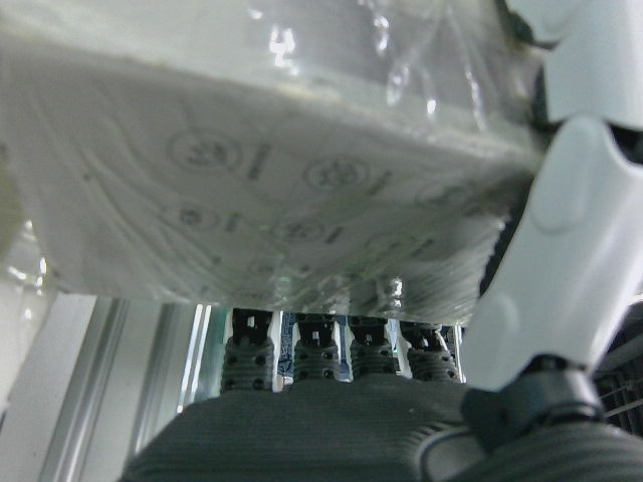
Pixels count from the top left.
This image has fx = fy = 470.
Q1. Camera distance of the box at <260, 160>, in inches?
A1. 3.3 inches or so.

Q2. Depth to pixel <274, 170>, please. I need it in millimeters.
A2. The depth is 85 millimeters.

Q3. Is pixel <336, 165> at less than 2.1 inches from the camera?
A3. no

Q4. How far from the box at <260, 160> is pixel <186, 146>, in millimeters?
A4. I'd say 13 millimeters.

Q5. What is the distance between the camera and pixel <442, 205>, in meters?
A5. Around 0.096 meters.

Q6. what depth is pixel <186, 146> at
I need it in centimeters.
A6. Roughly 7.9 centimeters from the viewpoint.

